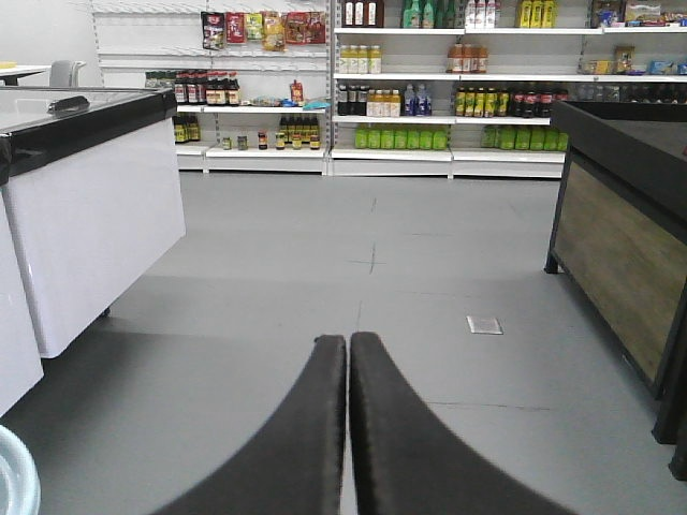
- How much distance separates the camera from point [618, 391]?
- approximately 5.4ft
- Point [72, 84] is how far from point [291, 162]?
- approximately 5.5ft
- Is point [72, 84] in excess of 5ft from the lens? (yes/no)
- yes
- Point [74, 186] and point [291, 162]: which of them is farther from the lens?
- point [291, 162]
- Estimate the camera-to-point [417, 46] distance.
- approximately 13.2ft
